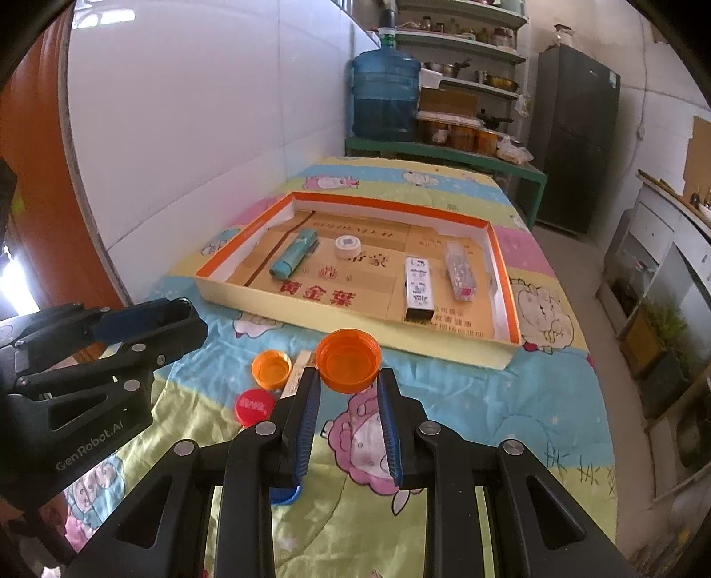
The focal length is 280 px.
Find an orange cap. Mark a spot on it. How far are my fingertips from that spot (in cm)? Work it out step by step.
Where the fingertips would meet: at (352, 380), depth ≈ 12.9 cm
Orange cap: at (349, 358), depth ≈ 12.9 cm
Ahead = object depth - fingertip depth = 12.9 - 12.9 = 0.0 cm
Right of the fingertips ≈ -0.2 cm
Down from the fingertips ≈ -1.1 cm
Distance = √(ahead² + right² + down²) = √(0.0² + (-0.2)² + (-1.1)²) = 1.1 cm
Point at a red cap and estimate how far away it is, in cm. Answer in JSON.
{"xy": [255, 404], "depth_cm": 17.0}
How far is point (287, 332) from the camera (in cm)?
22.8
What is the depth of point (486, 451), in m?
0.07
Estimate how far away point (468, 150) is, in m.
0.89
